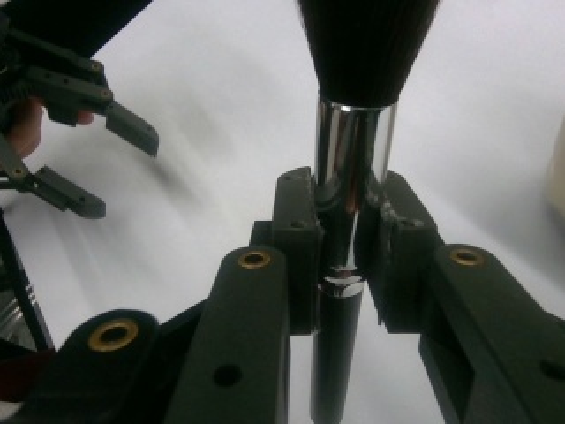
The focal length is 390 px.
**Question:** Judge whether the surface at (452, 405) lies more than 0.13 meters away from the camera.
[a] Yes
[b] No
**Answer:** b

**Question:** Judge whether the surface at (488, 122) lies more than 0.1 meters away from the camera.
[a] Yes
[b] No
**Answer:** a

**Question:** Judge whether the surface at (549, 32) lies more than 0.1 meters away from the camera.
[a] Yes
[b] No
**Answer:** a

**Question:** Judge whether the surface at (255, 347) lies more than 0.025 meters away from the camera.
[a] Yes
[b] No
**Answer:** a

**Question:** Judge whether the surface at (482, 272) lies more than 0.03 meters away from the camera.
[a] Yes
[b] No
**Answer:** a

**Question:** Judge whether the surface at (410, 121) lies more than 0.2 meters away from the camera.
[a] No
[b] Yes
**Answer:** b

